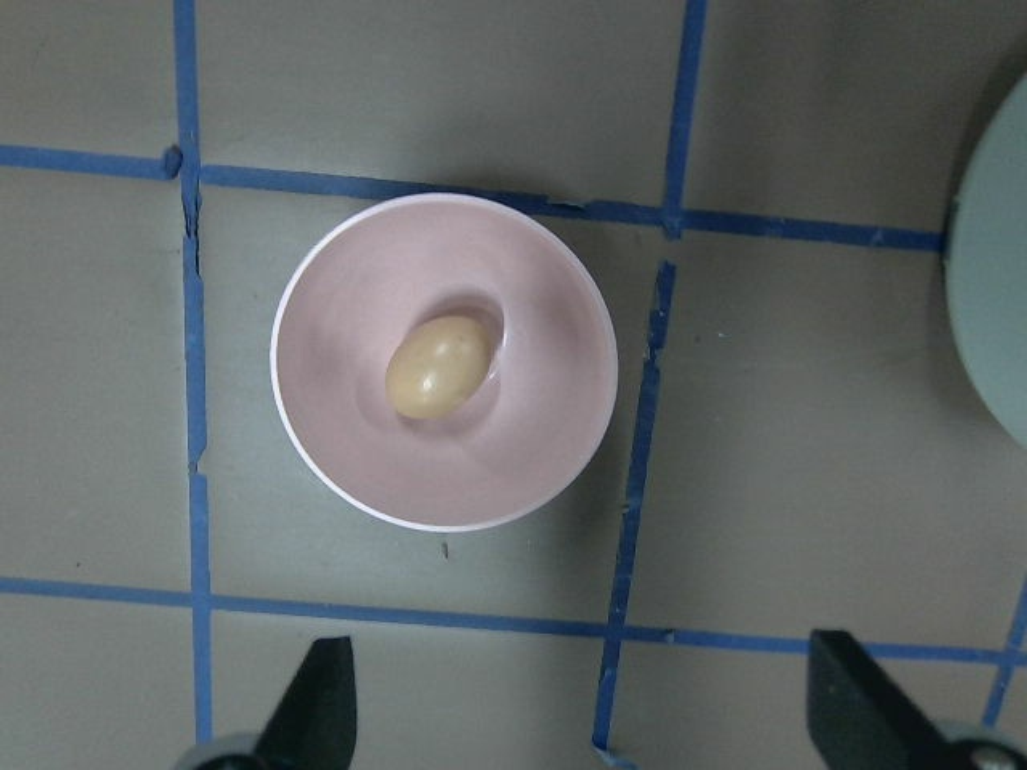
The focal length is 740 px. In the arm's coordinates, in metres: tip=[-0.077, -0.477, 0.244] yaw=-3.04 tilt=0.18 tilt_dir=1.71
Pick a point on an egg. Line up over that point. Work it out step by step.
Egg: at (440, 364)
Going straight down, the gripper lands at: (539, 379)
Offset right in the image ~ -0.048 m
Offset up in the image ~ 0.013 m
Image right, in the arm's axes = (cos(yaw), sin(yaw)) = (cos(-3.04), sin(-3.04)) = (-0.995, -0.101)
Image up, in the arm's axes = (-sin(yaw), cos(yaw)) = (0.101, -0.995)
Move = offset right * image right + offset up * image up = -0.048 * (-0.995, -0.101) + 0.013 * (0.101, -0.995) = (0.049, -0.008) m
Goal = tip + move = (-0.077, -0.477) + (0.049, -0.008) = (-0.028, -0.485) m
Distance to move = sqrt(0.049**2 + (-0.008)**2) = 0.050 m
Already lined up (within 0.02 m)? 0.050 >= 0.02, so no
